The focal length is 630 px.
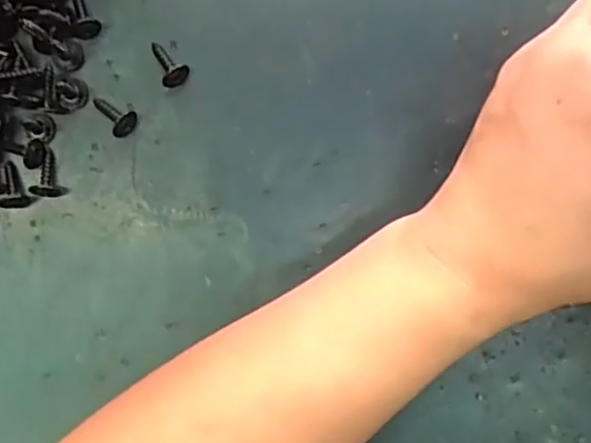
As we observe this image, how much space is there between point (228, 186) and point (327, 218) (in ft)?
0.154

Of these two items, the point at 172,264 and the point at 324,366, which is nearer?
the point at 324,366

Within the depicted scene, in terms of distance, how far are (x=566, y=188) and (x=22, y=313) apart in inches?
8.88

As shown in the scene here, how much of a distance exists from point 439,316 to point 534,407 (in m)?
0.115

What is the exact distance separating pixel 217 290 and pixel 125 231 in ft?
0.160

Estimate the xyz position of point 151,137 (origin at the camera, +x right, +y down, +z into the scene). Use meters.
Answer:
(-0.064, -0.037, 0.280)

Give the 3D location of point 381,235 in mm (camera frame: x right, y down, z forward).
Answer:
(33, 6, 244)

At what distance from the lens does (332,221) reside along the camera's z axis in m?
0.287

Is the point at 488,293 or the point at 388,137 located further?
the point at 388,137

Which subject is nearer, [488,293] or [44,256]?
[488,293]

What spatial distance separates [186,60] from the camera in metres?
0.277

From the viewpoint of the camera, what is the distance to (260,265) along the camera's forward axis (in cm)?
28.6

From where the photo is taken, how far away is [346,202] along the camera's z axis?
287 millimetres

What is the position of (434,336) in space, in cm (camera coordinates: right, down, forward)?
(4.7, 3.9, 21.6)

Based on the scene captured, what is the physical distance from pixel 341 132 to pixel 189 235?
8.2cm

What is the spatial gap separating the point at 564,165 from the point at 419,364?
0.261 ft

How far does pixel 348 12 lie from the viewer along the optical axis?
284 mm

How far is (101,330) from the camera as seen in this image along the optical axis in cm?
28.1

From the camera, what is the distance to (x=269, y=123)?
0.929 ft

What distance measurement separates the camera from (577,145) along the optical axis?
197mm

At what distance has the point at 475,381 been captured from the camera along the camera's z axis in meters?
0.295
